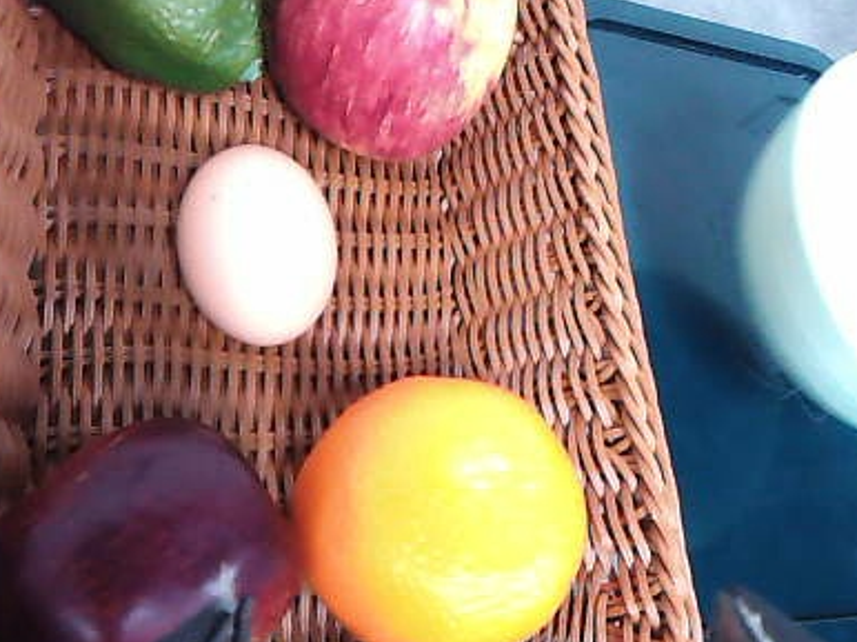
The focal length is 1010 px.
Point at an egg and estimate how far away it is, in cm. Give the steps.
Location: (254, 221)
Opposite edges: (257, 147), (257, 343)
Span in pixels = 343 - 147 = 196 px
Physical span ~ 5.6 cm
Distance from the camera = focal length * physical span / span in pixels = 1010 * 5.6 / 196 = 28.9 cm
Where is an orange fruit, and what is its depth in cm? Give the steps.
Location: (436, 503)
Opposite edges: (341, 419), (545, 623)
Span in pixels = sqrt((545 - 341)**2 + (623 - 419)**2) = 288 px
Physical span ~ 7.3 cm
Distance from the camera = focal length * physical span / span in pixels = 1010 * 7.3 / 288 = 25.6 cm
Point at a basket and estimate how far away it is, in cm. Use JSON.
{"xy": [32, 325], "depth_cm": 27.0}
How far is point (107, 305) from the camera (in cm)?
28.6
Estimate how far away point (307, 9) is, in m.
0.288
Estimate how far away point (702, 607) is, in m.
0.354
